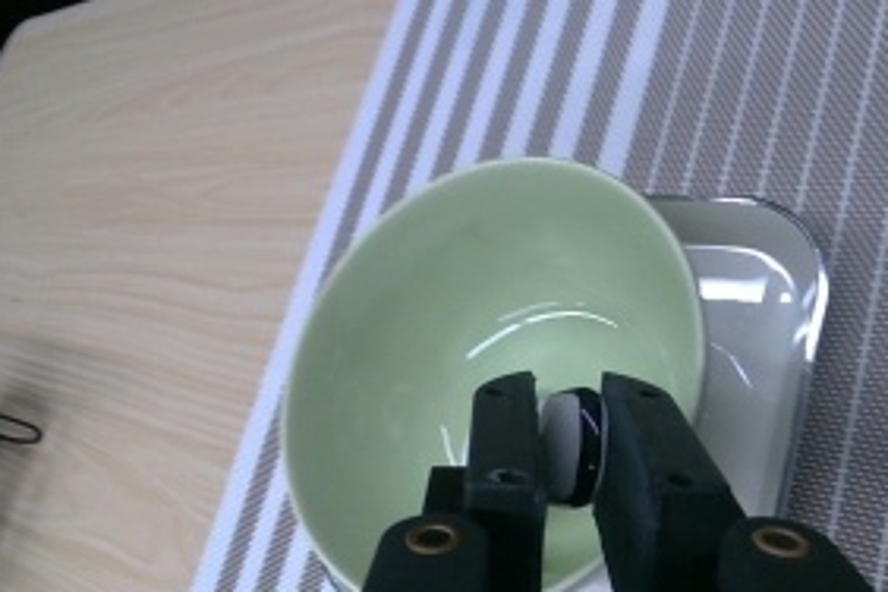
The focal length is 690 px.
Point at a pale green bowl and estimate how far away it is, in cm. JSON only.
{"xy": [518, 275], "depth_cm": 21.5}
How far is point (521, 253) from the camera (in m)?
0.21
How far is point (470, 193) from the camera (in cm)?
19.4
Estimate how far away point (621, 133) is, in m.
0.26
